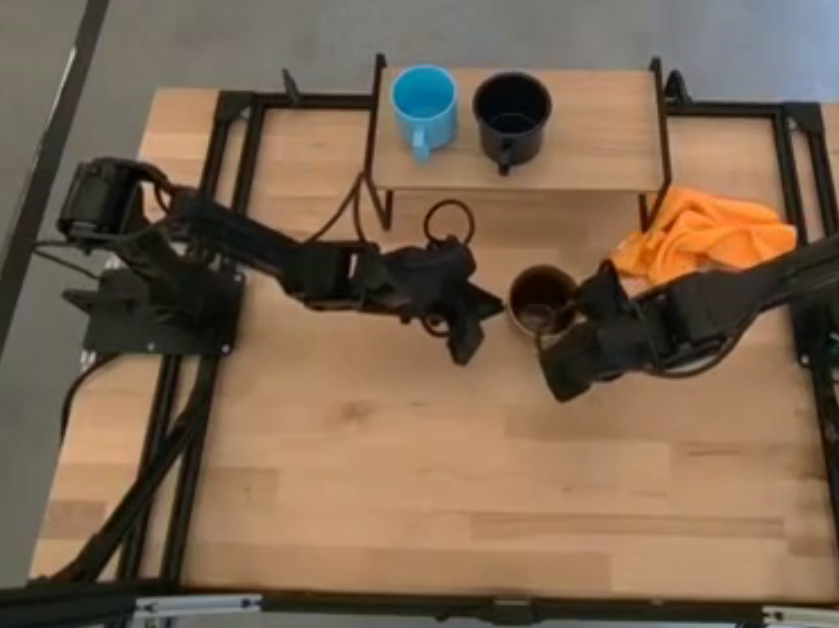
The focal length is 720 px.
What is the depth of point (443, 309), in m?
0.91
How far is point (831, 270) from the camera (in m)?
0.66
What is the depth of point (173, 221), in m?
0.69
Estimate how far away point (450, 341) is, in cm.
88.4
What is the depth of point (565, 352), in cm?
82.2
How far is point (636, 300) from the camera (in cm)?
74.3
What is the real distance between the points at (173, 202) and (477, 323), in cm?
36.5
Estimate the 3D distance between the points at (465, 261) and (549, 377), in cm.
17.1
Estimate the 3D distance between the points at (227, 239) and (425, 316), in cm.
26.9
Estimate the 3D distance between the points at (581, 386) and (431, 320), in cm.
21.6
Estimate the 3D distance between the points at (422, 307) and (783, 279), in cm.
42.3
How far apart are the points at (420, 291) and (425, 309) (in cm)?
9.6
